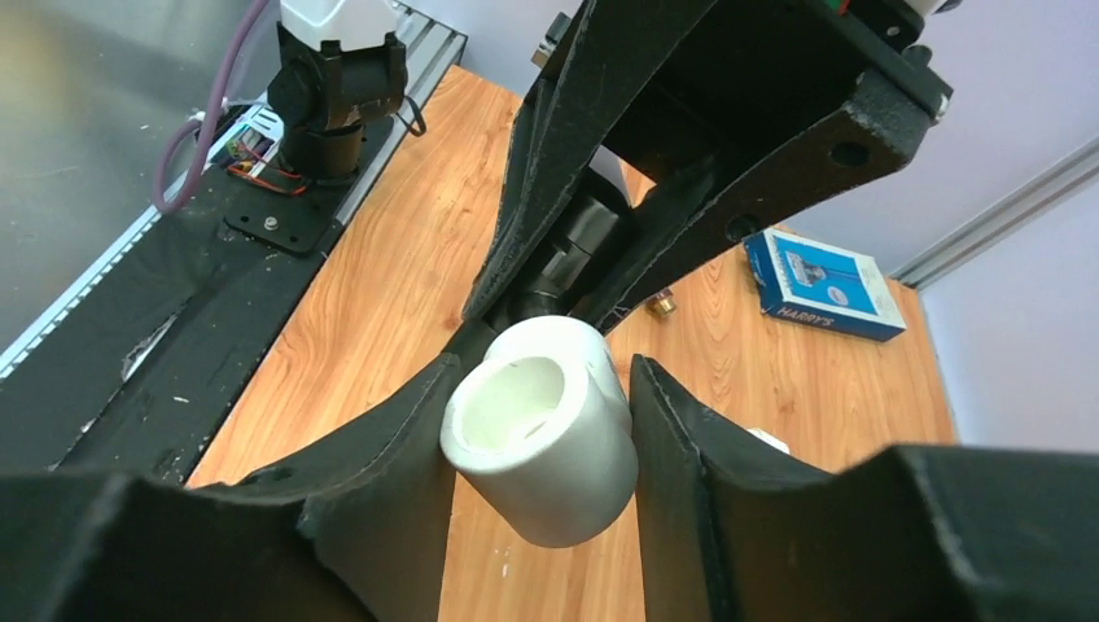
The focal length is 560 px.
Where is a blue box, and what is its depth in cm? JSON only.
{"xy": [822, 284], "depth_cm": 65.1}
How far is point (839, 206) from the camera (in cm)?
76.8
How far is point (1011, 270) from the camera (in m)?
0.692
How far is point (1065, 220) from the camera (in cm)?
65.4
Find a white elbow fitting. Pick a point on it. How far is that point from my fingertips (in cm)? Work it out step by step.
Where the fingertips would meet: at (521, 375), depth: about 14.9 cm
White elbow fitting: at (535, 441), depth: about 10.5 cm
Forward = object depth - fingertip depth = 10.5 - 14.9 = -4.4 cm
Right of the fingertips: about 0.4 cm
Down from the fingertips: about 0.7 cm
Distance = sqrt(forward^2 + right^2 + down^2) = sqrt((-4.4)^2 + 0.4^2 + 0.7^2) = 4.5 cm
